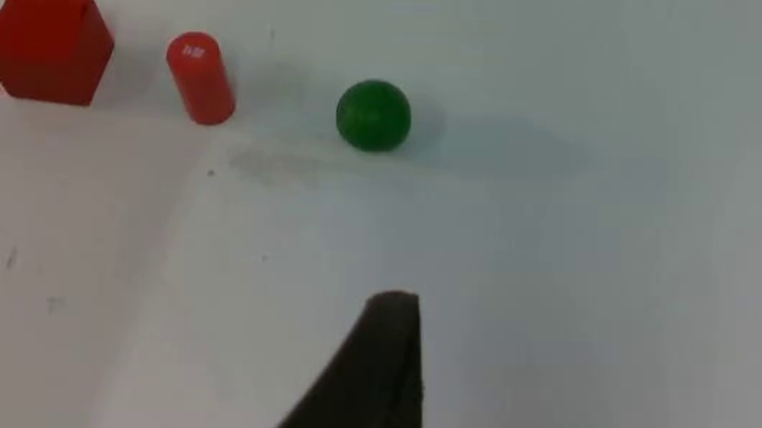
Question: As a diptych made by cutting this image in two, which panel omits the cylinder located at (193, 53), left or right?
Answer: right

Question: Taking horizontal pixel position as a number rising toward the right, does the cylinder located at (193, 53) score higher than the block located at (55, 39)?
Answer: yes

Question: Viewed in portrait after a clockwise quarter-turn, does the block located at (55, 39) lie toward the bottom or top?
Answer: top

